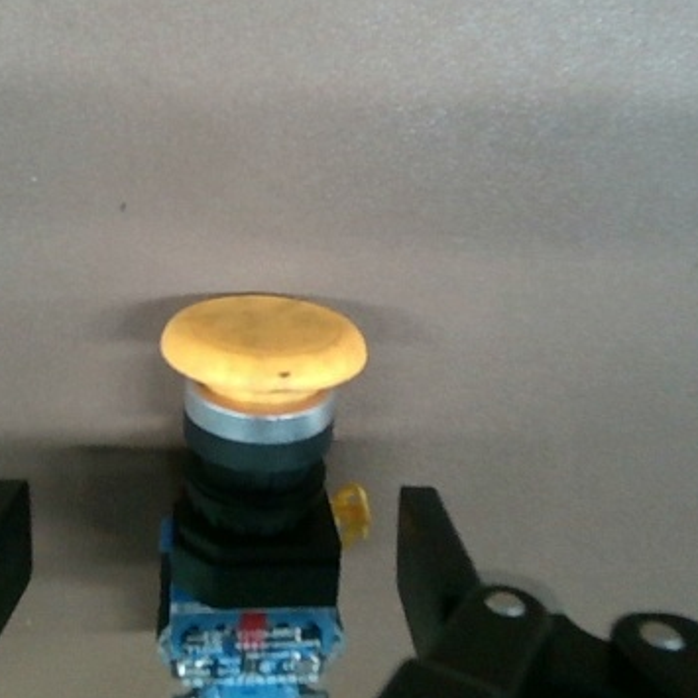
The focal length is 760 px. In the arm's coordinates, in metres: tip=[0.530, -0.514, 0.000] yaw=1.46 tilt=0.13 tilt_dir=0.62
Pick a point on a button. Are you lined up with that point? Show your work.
Button: at (256, 502)
Spot straight below the gripper: (213, 540)
Error right in the image ≈ 0.008 m
Error up in the image ≈ 0.020 m
Image right, in the arm's axes = (cos(yaw), sin(yaw)) = (cos(1.46), sin(1.46)) = (0.111, 0.994)
Image up, in the arm's axes = (-sin(yaw), cos(yaw)) = (-0.994, 0.111)
Move = error right × image right + error up × image up = 0.008 × (0.111, 0.994) + 0.020 × (-0.994, 0.111) = (-0.019, 0.010) m
Target = tip + move = (0.530, -0.514) + (-0.019, 0.010) = (0.511, -0.504) m
Distance to move = √((-0.019)² + 0.010²) = 0.021 m
Lined up (within 0.02 m)? 0.021 ≥ 0.02, so no
